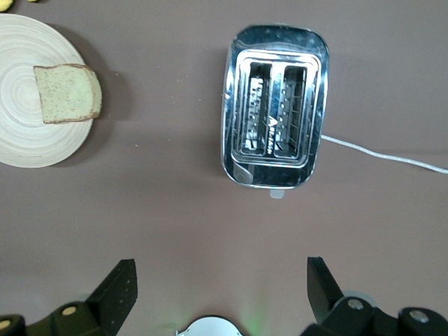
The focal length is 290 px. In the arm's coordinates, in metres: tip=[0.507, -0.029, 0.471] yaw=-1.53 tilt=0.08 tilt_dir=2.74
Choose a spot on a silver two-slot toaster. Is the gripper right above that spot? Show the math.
Silver two-slot toaster: at (278, 63)
Going straight down, the gripper lands at: (239, 159)
Offset right in the picture ≈ 0.061 m
Offset up in the picture ≈ 0.145 m
Picture right, in the arm's axes = (cos(yaw), sin(yaw)) = (cos(-1.53), sin(-1.53)) = (0.041, -0.999)
Picture up, in the arm's axes = (-sin(yaw), cos(yaw)) = (0.999, 0.041)
Move = offset right × picture right + offset up × picture up = 0.061 × (0.041, -0.999) + 0.145 × (0.999, 0.041) = (0.147, -0.055) m
Target = tip + move = (0.507, -0.029) + (0.147, -0.055) = (0.654, -0.084) m
Distance to move = √(0.147² + (-0.055)²) = 0.157 m
Lined up (within 0.02 m)? 0.157 ≥ 0.02, so no
